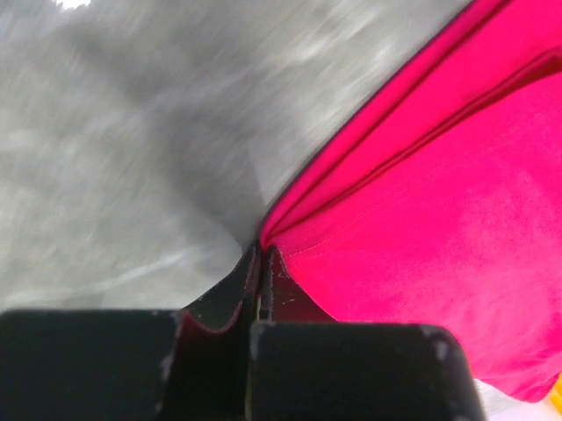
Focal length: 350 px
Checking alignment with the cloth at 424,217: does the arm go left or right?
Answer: Right
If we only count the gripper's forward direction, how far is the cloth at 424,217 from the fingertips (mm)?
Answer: 22 millimeters
